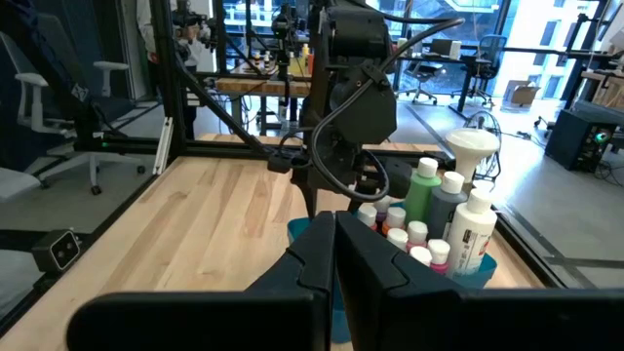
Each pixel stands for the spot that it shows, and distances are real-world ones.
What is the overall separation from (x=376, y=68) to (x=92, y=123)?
2.705ft

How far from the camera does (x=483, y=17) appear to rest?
404.1cm

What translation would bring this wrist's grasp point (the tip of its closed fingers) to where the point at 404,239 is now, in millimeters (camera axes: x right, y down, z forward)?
(111, 65, 301)

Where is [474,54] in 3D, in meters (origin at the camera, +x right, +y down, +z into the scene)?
(2.027, -1.484, 3.878)

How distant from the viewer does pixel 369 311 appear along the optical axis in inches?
2.74

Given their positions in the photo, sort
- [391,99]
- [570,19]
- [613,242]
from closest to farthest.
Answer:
[391,99] < [613,242] < [570,19]

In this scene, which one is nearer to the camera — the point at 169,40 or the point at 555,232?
the point at 169,40

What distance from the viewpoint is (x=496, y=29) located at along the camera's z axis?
4056 millimetres

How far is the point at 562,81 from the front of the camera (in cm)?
403.3

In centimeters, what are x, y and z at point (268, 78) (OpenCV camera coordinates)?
(-23.1, -53.6, 176.9)

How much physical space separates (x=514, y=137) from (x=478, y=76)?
929 mm

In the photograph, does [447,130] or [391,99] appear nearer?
[391,99]

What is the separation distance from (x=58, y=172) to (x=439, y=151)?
100.18 inches

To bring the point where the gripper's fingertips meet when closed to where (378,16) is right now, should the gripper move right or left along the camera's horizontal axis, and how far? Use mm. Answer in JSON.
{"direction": "right", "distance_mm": 66}

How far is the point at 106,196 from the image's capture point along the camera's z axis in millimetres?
2031

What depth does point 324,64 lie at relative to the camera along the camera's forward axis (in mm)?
349

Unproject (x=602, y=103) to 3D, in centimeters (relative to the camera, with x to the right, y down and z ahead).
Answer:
(259.0, -62.5, 278.0)

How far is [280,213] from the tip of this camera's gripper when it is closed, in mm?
527

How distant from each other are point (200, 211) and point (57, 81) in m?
0.499

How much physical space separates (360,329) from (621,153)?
4148 millimetres

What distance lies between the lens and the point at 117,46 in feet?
10.571

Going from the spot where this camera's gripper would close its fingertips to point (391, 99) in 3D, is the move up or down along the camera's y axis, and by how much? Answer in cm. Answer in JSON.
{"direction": "up", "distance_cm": 9.0}

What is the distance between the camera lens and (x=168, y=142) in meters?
0.781

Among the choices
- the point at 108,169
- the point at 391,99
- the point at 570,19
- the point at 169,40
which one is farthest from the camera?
the point at 570,19

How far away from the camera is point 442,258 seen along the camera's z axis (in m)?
0.389

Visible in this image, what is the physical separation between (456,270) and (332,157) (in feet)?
0.756

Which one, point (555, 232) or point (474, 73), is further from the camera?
point (474, 73)
